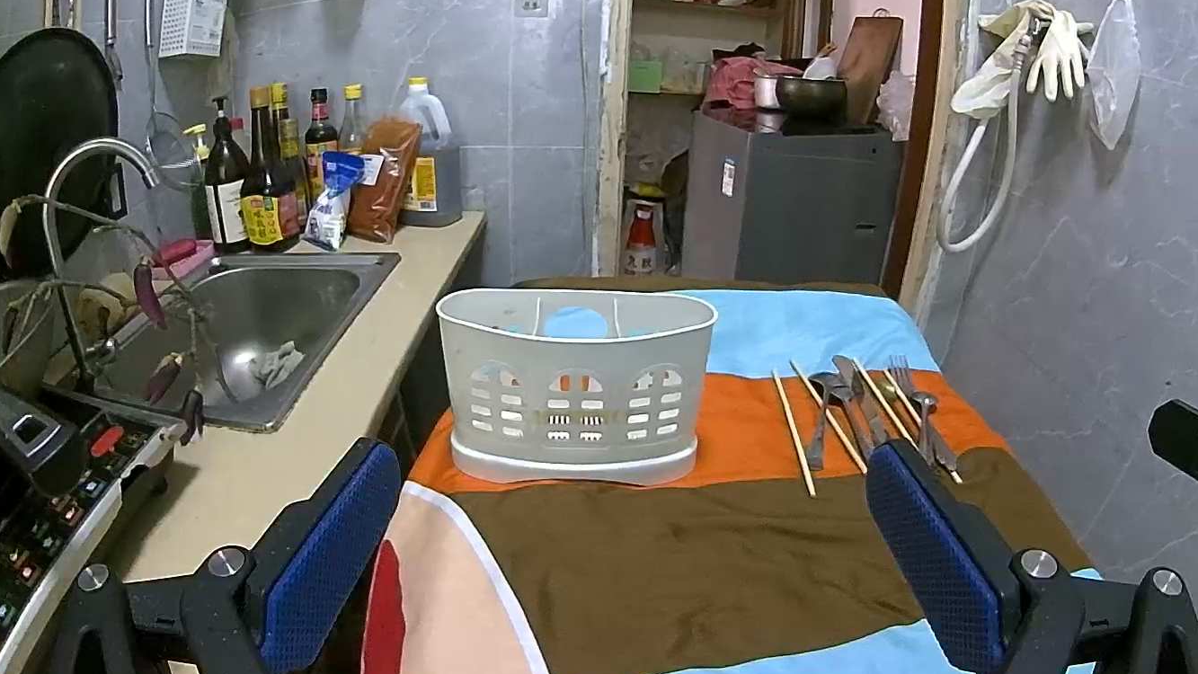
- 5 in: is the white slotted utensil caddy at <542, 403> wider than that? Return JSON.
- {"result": true}
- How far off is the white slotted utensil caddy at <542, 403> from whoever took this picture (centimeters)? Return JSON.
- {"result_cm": 35.4}
